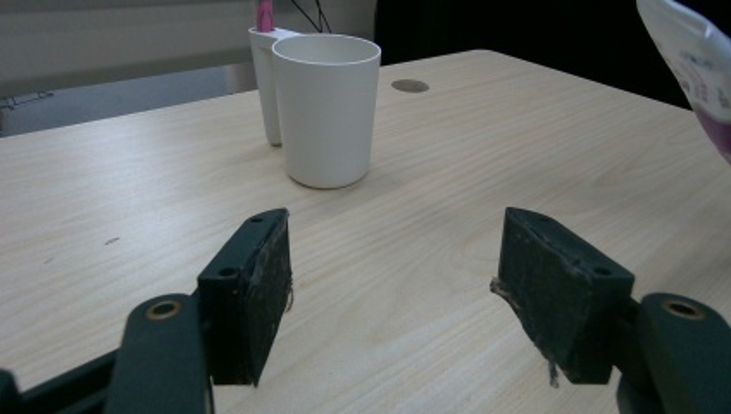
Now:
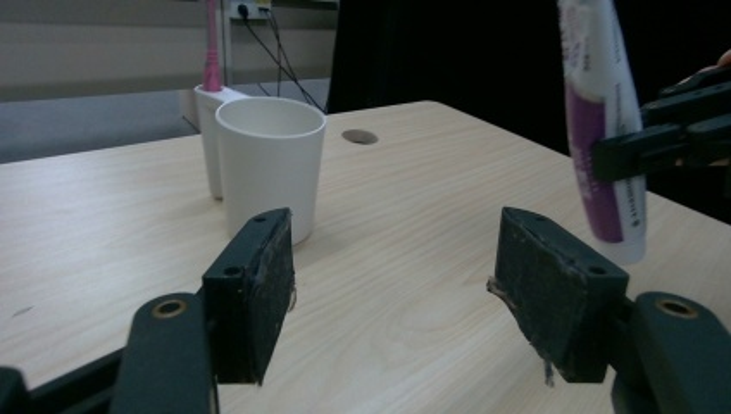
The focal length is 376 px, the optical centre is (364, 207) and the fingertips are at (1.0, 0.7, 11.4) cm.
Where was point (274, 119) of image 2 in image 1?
[329, 51]
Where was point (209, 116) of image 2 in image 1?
[264, 57]
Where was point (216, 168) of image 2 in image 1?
[272, 112]
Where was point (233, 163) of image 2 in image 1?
[292, 96]
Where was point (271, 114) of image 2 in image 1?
[325, 47]
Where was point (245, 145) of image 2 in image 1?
[302, 74]
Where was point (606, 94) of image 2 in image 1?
out of view
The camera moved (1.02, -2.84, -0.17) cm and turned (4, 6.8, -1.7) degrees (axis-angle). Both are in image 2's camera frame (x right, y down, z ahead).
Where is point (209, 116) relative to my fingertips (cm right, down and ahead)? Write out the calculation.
In image 1: (264, 57)
Lens distortion: small
Corrected for the turn = (264, 57) rotated by (-4, -6.8, 1.7) degrees = (222, 78)
Shift in y = 78 − 116 = -38 px
Pixels from centre = 78 − 207 = -129 px
Depth = (focal length × move down − pixels from centre × move ahead) / shift = (376 × (-2.84) − (-129) × (-0.17)) / (-38) = (-1067.84 − 21.93) / (-38) = -1089.77 / (-38) = 28.7 cm
Right of the camera ≈ -12.0 cm
Down from the camera ≈ -7.0 cm
From the fingertips = (right, down, depth) − fingertips = (-12.0, -7.0, 28.7) − (1.0, 0.7, 11.4) = (-13.0, -7.7, 17.3) cm
Between the fingers? no
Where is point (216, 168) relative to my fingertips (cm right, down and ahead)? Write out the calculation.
In image 1: (272, 112)
Lens distortion: small
Corrected for the turn = (272, 112) rotated by (-4, -6.8, 1.7) degrees = (227, 133)
Shift in y = 133 − 168 = -35 px
Pixels from centre = 133 − 207 = -74 px
Depth = (focal length × move down − pixels from centre × move ahead) / shift = (376 × (-2.84) − (-74) × (-0.17)) / (-35) = (-1067.84 − 12.58) / (-35) = -1080.42 / (-35) = 30.9 cm
Right of the camera = (x − centre x) × depth / focal length = (216 − 364) × 30.9 / 376 = -12.2 cm
Down from the camera = (y − centre y) × depth / focal length = (168 − 207) × 30.9 / 376 = -3.2 cm
From the fingertips = (right, down, depth) − fingertips = (-12.2, -3.2, 30.9) − (1.0, 0.7, 11.4) = (-13.2, -3.9, 19.5) cm
Between the fingers? no
